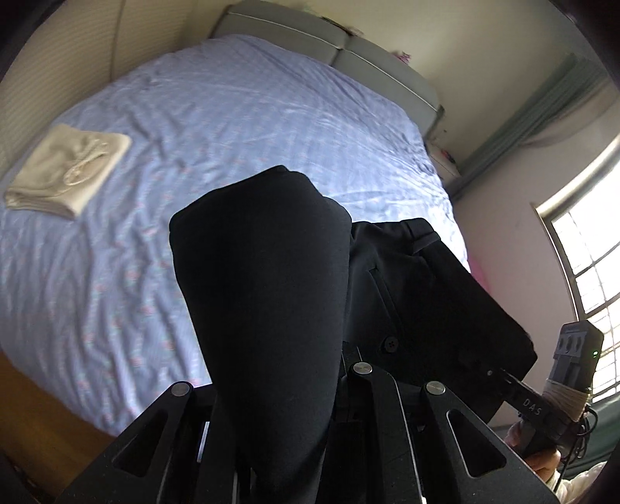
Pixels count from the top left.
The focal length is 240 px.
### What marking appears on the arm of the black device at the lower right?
The letters "DAS" are printed on it in a light colour.

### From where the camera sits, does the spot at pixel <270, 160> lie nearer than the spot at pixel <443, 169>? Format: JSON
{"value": true}

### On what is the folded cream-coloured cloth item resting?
On the bed.

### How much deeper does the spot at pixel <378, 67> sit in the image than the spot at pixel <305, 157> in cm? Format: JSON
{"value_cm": 53.8}

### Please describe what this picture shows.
A gripper holds a black garment in a bedroom, in front of a bed with blue bedding, while a hand holds another device near a window.

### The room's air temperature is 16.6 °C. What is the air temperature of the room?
16.6 °C.

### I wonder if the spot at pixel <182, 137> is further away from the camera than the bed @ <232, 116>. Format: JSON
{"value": false}

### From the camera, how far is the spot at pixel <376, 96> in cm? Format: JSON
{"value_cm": 123.7}

